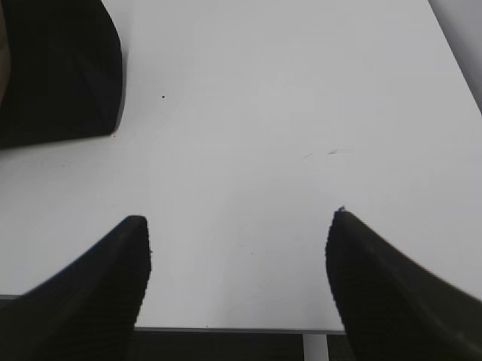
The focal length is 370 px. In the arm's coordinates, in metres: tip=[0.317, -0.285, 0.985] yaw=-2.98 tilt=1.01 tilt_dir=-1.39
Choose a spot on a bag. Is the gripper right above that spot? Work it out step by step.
Bag: at (61, 75)
Going straight down, the gripper lands at: (245, 344)
Error right in the image ≈ -0.173 m
Error up in the image ≈ 0.232 m
Image right, in the arm's axes = (cos(yaw), sin(yaw)) = (cos(-2.98), sin(-2.98)) = (-0.987, -0.161)
Image up, in the arm's axes = (-sin(yaw), cos(yaw)) = (0.161, -0.987)
Move = error right × image right + error up × image up = -0.173 × (-0.987, -0.161) + 0.232 × (0.161, -0.987) = (0.208, -0.201) m
New position = tip + move = (0.317, -0.285) + (0.208, -0.201) = (0.525, -0.486) m
Distance to move = √(0.208² + (-0.201)²) = 0.289 m
Lined up (within 0.02 m)? 0.289 ≥ 0.02, so no
